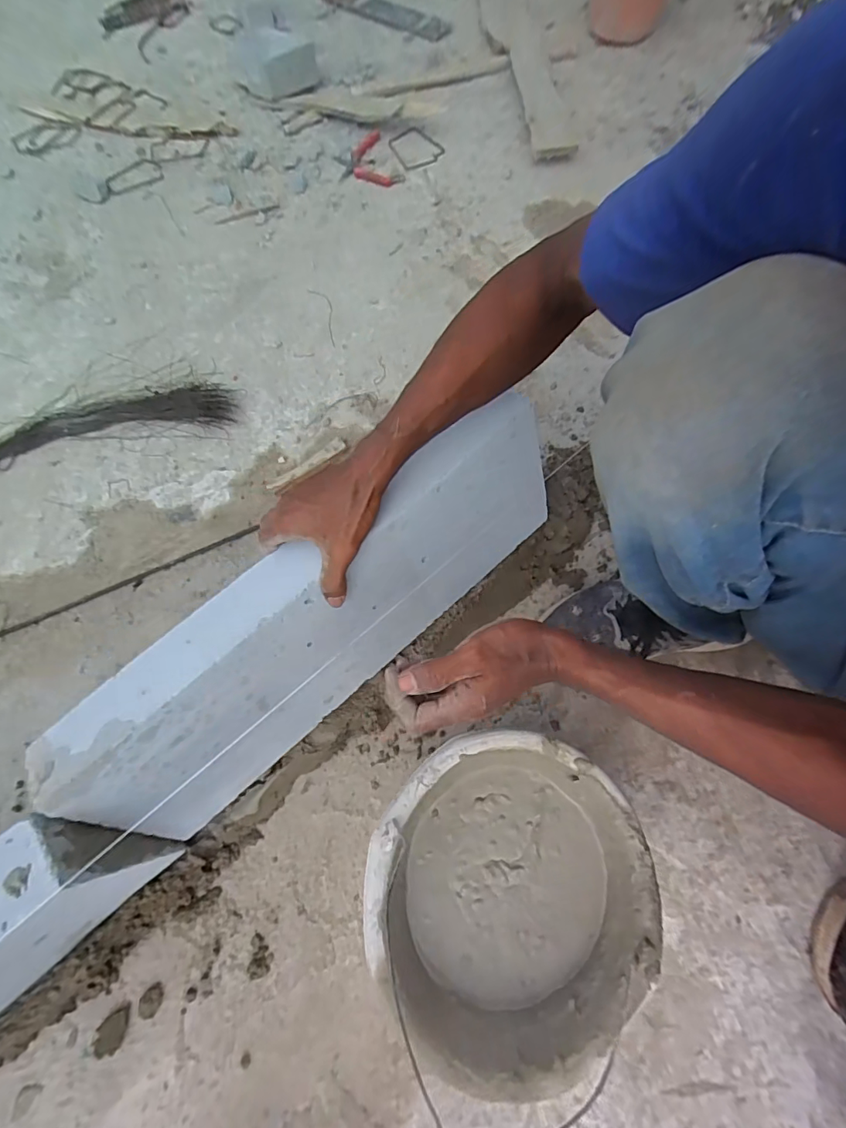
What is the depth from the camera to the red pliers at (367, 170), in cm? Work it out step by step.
Opposite edges: (341, 178), (402, 178)
Physical size across the view ~ 13.7 cm
Apparent size = 402 - 341 = 61 px
Focal length ~ 490 px
Distance from the camera = focal length * physical size / apparent size = 490 * 13.7 / 61 = 110.0 cm
